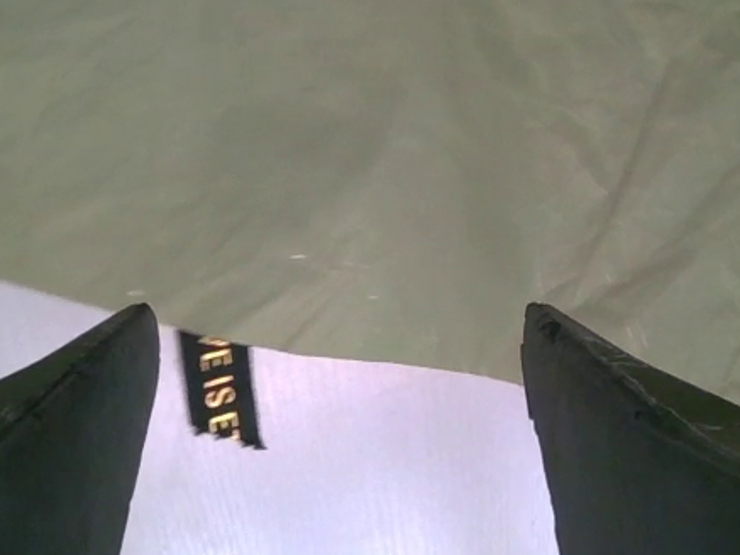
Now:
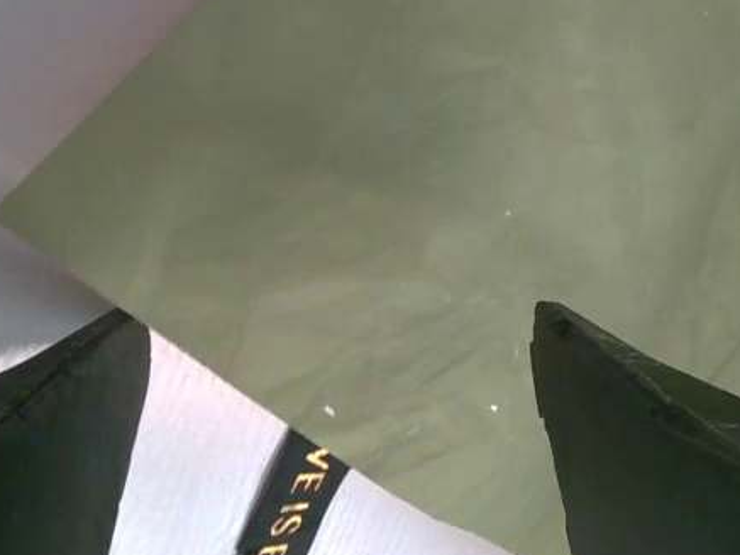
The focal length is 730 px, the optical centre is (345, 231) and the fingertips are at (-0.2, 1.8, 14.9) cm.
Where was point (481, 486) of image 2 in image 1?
[381, 334]
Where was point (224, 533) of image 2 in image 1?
[171, 413]
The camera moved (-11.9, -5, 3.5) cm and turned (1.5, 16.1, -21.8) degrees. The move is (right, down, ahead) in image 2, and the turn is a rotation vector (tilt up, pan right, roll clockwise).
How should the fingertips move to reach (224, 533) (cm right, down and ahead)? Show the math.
Same point in image 1: (171, 413)
Lens distortion: small
Corrected for the turn = (171, 413) rotated by (-1.5, -16.1, 21.8) degrees = (-136, 327)
Shift in x = -136 - 224 = -360 px
Pixels from centre = -136 - 345 = -481 px
Depth = (focal length × move right - pixels from centre × move ahead) / shift = (730 × (-11.9) - (-481) × 3.5) / (-360) = (-8687 - (-1683.5)) / (-360) = -7003.5 / (-360) = 19.5 cm
Right of the camera = (x - centre x) × depth / focal length = (224 - 345) × 19.5 / 730 = -3.2 cm
Down from the camera = (y - centre y) × depth / focal length = (533 - 231) × 19.5 / 730 = 8.1 cm
From the fingertips = (right, down, depth) - fingertips = (-3.2, 8.1, 19.5) - (-0.2, 1.8, 14.9) = (-3.0, 6.3, 4.6) cm
Between the fingers? no
